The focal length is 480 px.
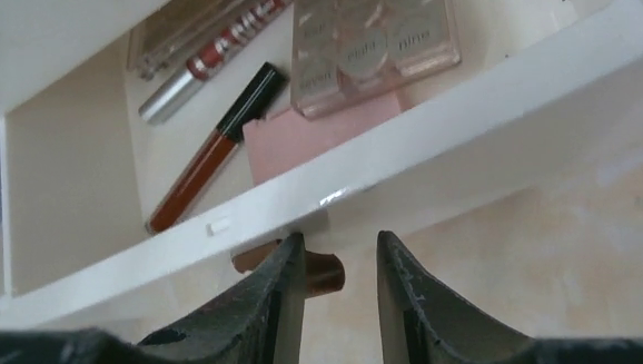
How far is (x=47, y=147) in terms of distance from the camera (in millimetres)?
238

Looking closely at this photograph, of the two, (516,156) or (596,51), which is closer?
(596,51)

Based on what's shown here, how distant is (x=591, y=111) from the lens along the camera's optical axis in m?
0.116

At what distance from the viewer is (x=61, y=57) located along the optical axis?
0.650 ft

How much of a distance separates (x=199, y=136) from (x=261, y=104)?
0.047 metres

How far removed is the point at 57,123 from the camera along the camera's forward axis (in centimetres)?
24.6

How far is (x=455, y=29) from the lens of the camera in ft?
0.533

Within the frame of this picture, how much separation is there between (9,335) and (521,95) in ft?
0.347

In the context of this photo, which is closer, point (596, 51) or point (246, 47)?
point (596, 51)

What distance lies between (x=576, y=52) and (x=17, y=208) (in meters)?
0.224

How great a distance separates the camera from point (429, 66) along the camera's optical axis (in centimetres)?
16.4

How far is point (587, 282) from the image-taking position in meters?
0.217

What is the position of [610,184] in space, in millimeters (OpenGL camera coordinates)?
(137, -1, -217)

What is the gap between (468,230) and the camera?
0.251 m

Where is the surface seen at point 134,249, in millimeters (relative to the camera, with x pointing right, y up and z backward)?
(-65, -24, -173)

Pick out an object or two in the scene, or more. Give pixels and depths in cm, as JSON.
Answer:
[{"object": "brown eyeshadow palette", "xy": [378, 16], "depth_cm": 17.5}, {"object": "pink compact", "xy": [316, 133], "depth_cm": 19.4}, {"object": "brown handle", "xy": [326, 274], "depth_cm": 16.5}]

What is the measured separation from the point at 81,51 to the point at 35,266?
0.093 m

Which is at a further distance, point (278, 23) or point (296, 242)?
point (278, 23)
